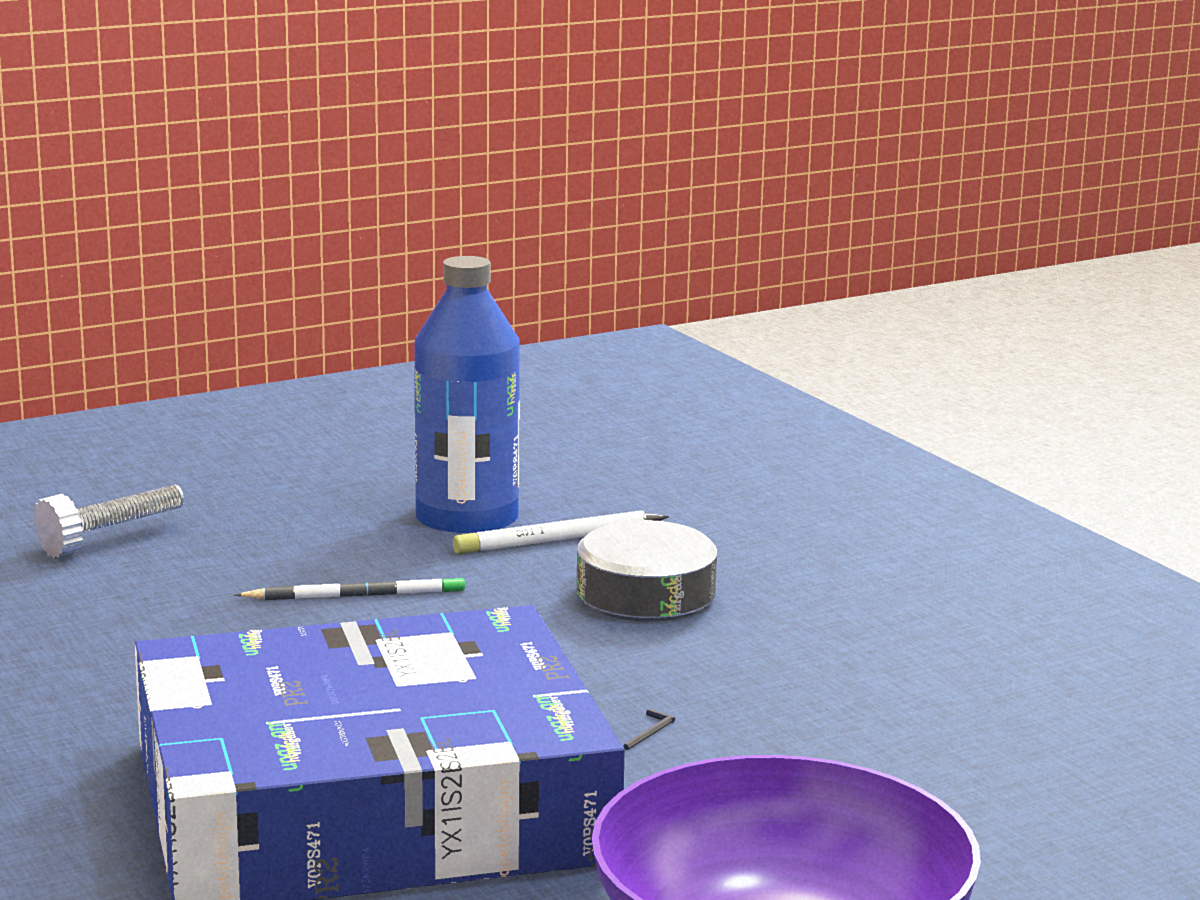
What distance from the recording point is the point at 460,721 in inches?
45.98

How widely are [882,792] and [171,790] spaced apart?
32.9 cm

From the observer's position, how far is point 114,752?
1266 mm

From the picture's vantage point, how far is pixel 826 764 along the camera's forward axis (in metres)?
1.15

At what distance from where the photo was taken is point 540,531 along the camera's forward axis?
1.55 metres

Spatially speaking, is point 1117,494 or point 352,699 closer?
point 352,699

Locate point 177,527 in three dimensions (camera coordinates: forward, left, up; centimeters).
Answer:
(157.3, 27.5, -5.0)

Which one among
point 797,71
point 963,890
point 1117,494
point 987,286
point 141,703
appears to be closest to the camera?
point 963,890

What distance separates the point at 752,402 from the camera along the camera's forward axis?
6.037ft

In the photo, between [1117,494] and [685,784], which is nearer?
[685,784]

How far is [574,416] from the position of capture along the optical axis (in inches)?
70.91

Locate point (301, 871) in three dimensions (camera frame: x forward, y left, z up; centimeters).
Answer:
(111.9, 13.8, -19.5)

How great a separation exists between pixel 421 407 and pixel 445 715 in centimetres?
41.8

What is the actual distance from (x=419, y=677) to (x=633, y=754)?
0.13 metres

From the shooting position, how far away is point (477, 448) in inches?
61.19

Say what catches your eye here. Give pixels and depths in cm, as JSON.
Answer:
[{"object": "bolt", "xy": [71, 523], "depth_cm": 150.4}, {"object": "bottle", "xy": [466, 407], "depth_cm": 154.4}]

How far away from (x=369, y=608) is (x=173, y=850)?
1.210ft

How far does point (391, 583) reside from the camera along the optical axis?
1470mm
